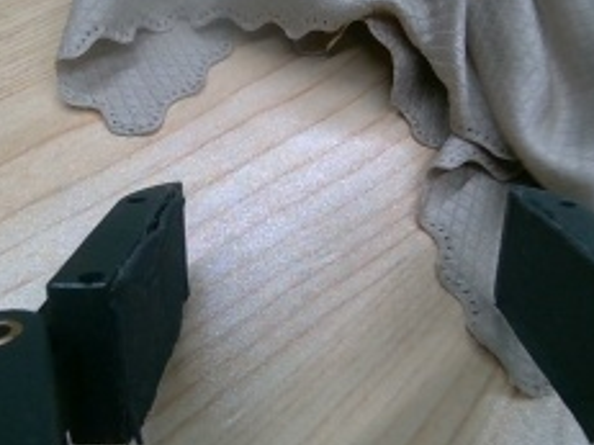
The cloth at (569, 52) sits 11.9 cm from the camera.
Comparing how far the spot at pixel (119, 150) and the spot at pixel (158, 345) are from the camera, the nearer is the spot at pixel (158, 345).
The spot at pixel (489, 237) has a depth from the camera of 11.8 cm.
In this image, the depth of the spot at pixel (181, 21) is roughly 14.2 cm.
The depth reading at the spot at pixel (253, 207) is 11.8 cm.
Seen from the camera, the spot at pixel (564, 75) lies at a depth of 12.0 cm.
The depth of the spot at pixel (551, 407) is 10.2 cm.
